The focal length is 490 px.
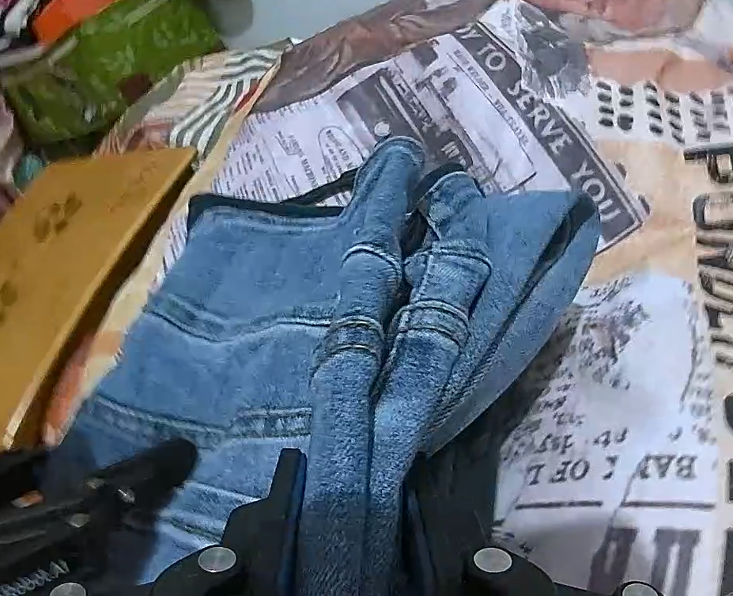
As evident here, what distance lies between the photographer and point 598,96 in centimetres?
29.0

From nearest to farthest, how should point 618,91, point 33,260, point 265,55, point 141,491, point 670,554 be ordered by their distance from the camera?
point 670,554, point 141,491, point 618,91, point 33,260, point 265,55

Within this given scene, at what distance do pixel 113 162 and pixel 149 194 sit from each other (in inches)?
5.13

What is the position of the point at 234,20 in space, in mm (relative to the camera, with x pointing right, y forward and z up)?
(-390, 1297, 862)

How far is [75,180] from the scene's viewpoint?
53.9 cm

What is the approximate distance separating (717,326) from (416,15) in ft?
1.159

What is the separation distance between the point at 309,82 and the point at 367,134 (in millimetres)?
95

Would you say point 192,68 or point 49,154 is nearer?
point 192,68

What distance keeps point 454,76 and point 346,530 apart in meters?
0.341

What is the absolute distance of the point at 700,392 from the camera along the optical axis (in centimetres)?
11.5

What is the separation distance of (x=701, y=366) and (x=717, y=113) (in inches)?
9.04

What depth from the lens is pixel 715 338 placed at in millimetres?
131

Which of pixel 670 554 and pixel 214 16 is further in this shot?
pixel 214 16

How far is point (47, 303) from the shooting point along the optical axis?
401 mm

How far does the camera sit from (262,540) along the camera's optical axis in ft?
0.263

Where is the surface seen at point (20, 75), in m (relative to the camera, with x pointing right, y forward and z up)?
(-0.998, 1.067, 0.692)

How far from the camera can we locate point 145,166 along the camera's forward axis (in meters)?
0.498

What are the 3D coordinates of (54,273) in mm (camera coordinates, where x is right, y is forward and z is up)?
(-316, 426, 33)

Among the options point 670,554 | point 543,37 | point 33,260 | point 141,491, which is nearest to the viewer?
point 670,554

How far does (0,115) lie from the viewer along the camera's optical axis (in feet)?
3.848

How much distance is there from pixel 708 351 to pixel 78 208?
0.582m

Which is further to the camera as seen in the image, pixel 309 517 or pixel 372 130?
pixel 372 130

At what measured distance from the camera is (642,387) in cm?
12.9
